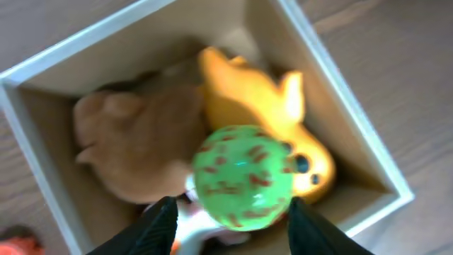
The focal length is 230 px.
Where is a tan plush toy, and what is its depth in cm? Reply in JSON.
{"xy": [135, 144], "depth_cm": 15.7}
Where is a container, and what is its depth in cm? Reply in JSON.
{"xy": [85, 38], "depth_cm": 15.2}
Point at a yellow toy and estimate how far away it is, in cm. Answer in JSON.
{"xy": [283, 120], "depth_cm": 17.2}
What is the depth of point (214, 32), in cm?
22.5
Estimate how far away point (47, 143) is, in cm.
14.9
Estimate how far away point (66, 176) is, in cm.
15.0
